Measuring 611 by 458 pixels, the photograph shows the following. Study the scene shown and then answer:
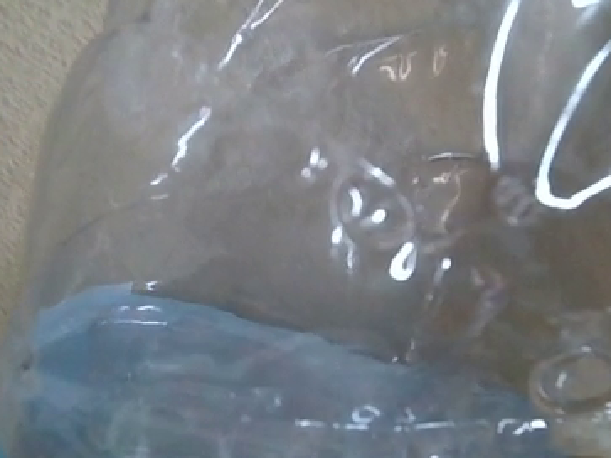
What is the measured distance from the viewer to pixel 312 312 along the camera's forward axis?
0.08 meters

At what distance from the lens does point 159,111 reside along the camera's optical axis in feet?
0.27

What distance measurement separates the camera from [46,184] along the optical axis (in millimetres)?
88

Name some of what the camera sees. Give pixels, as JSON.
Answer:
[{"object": "clear bottle", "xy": [425, 270]}]

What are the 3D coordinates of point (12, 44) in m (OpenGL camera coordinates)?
(-0.038, 0.024, -0.084)

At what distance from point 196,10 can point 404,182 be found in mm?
34

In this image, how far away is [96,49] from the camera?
84 millimetres

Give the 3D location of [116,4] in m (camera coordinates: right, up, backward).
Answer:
(-0.024, 0.029, -0.083)

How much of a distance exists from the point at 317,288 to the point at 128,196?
0.090ft

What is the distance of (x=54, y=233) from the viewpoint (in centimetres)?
8.9

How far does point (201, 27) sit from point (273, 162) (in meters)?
0.02

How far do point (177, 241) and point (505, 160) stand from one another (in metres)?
0.04

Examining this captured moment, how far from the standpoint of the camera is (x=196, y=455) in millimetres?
55

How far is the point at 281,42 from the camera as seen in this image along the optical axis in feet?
0.27

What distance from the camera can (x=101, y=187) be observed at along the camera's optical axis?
0.09 metres
